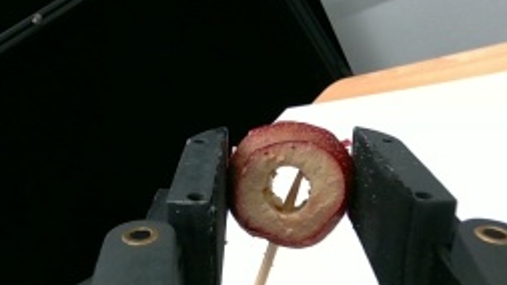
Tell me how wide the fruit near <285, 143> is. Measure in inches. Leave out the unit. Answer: 1.1
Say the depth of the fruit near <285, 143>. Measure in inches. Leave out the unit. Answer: 3.7
